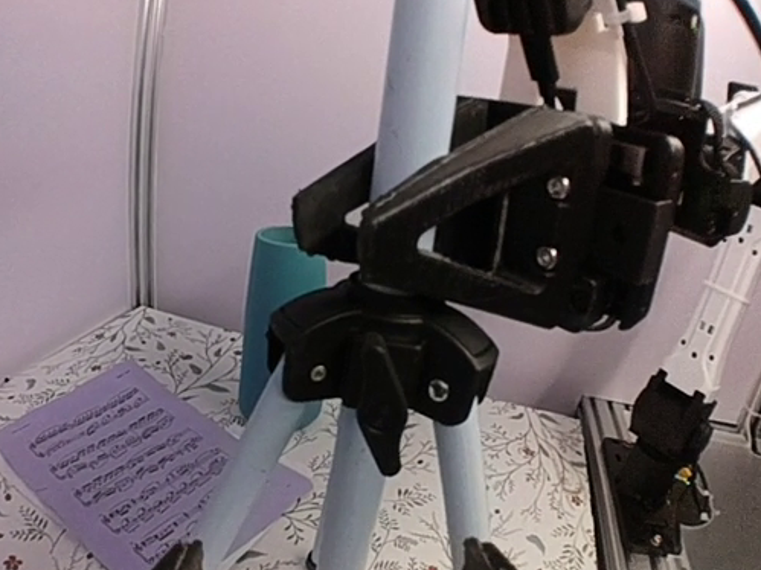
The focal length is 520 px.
Prompt: In a horizontally flipped copy of this image, which side of the legs near <253, 465> would the tripod hub near <375, 351> be on, right or left?
Response: left

Prompt: If the image is revealed gradually from the bottom up, which of the legs near <253, 465> or the tripod hub near <375, 351> appears last?
Response: the tripod hub

Prompt: Between saying the legs near <253, 465> is on the photo's right and saying it is on the photo's left, which is accurate, the first or the second?
Response: the second

